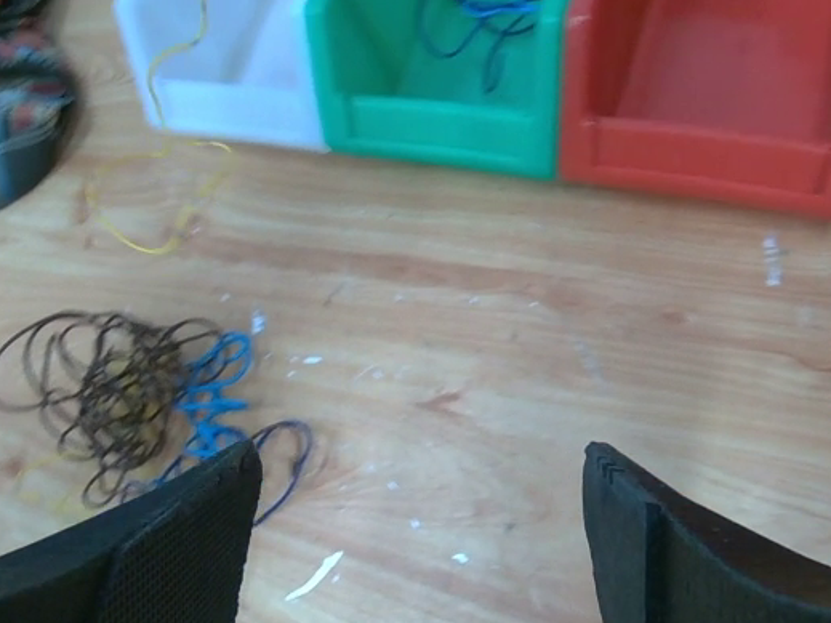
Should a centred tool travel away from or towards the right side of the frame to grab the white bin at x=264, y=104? away from
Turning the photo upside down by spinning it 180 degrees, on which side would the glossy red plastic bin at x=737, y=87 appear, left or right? left
